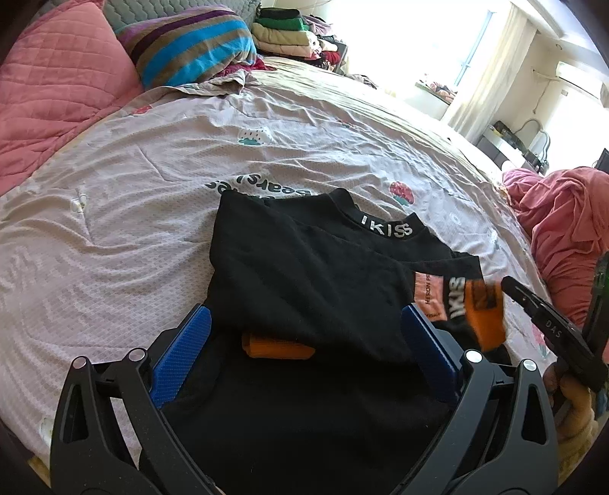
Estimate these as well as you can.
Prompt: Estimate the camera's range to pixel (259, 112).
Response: Approximately 0.447 metres.

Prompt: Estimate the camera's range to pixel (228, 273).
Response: Approximately 0.176 metres.

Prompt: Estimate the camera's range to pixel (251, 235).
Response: Approximately 0.211 metres.

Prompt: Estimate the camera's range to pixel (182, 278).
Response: Approximately 0.186 metres.

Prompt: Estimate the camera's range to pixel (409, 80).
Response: Approximately 2.041 metres.

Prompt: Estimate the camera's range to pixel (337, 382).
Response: Approximately 0.155 metres.

